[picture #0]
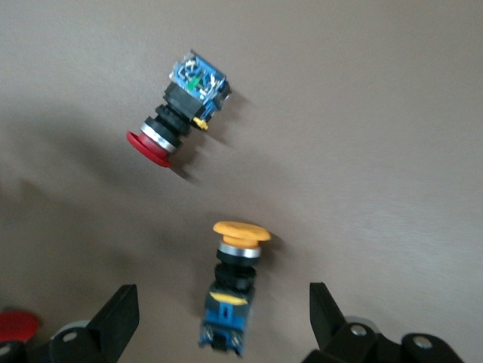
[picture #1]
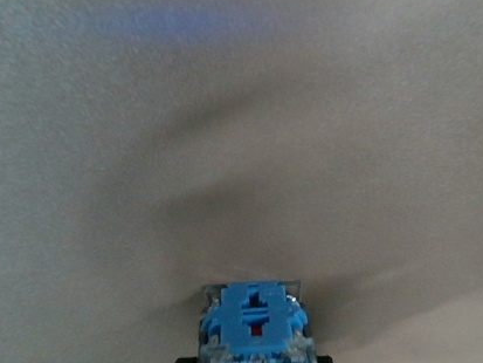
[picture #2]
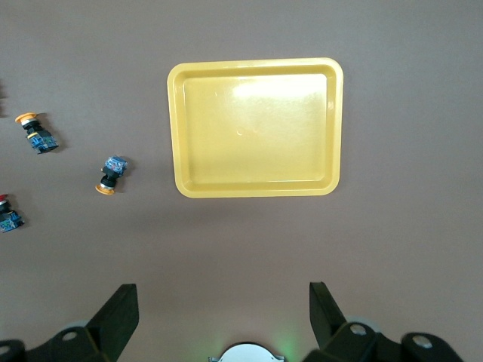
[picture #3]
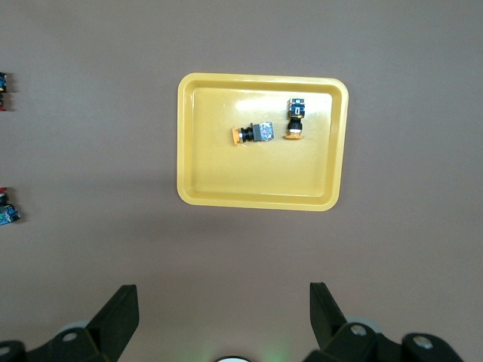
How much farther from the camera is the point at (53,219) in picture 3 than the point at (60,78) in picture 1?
54.3 cm

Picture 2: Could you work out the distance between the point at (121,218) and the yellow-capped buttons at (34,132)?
24.3 cm

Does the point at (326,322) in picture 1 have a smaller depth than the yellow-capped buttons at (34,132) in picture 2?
Yes

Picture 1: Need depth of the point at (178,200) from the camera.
13.1 cm

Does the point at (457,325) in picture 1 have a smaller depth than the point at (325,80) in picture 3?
Yes

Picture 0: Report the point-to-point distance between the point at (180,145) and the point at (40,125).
13.1 cm

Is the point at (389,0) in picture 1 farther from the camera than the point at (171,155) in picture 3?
No

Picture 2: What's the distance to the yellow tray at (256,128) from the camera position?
59.3 cm

